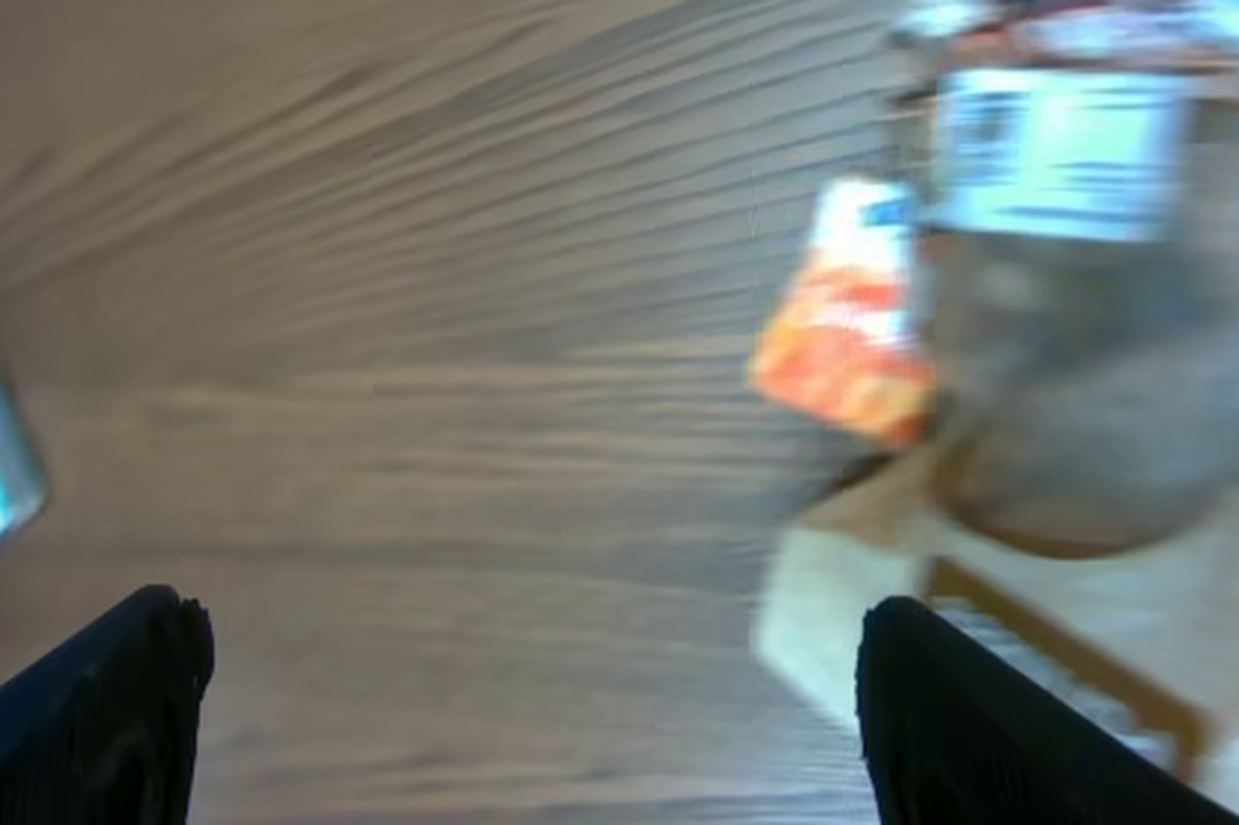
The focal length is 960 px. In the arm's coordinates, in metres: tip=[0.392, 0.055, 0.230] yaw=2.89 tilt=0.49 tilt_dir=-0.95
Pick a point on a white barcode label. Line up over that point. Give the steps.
White barcode label: pixel (1061, 139)
Where the gripper would land: (821, 332)
Offset right in the image ≈ 0.057 m
Offset up in the image ≈ 0.055 m
Image right, in the arm's axes = (cos(yaw), sin(yaw)) = (cos(2.89), sin(2.89)) = (-0.969, 0.249)
Image up, in the arm's axes = (-sin(yaw), cos(yaw)) = (-0.249, -0.969)
Move = offset right × image right + offset up × image up = 0.057 × (-0.969, 0.249) + 0.055 × (-0.249, -0.969) = (-0.069, -0.039) m
Goal = tip + move = (0.392, 0.055) + (-0.069, -0.039) = (0.323, 0.016) m
Distance to move = √((-0.069)² + (-0.039)²) = 0.079 m
Lined up before moving (within 0.02 m)? 0.079 ≥ 0.02, so no
